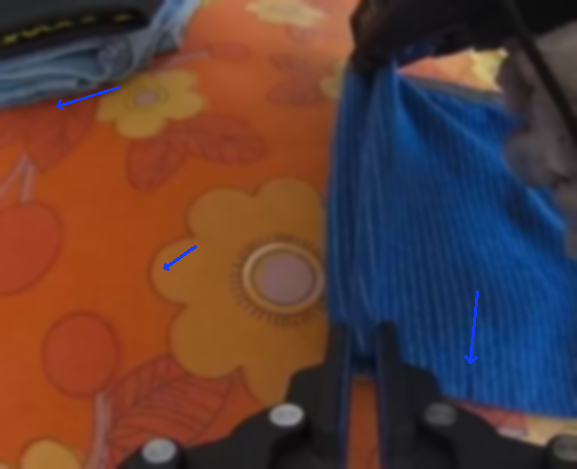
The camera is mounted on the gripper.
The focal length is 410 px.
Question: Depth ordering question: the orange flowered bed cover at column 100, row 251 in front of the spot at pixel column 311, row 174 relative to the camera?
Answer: Yes

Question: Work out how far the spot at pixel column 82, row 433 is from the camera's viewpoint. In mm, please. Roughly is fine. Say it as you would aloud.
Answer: One hundred nineteen millimetres

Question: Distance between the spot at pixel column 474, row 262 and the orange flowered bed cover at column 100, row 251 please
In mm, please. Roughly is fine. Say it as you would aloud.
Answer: One hundred fifty-seven millimetres

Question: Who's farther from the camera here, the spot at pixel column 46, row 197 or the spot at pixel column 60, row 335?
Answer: The spot at pixel column 46, row 197

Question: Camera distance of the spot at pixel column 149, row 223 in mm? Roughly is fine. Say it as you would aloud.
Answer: One hundred seventy-four millimetres

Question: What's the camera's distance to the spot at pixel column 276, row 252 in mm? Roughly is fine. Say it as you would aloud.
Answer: One hundred seventy-two millimetres

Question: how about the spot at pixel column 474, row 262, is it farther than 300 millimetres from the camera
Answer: No

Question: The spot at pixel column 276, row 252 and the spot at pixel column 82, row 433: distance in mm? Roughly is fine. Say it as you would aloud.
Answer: One hundred six millimetres

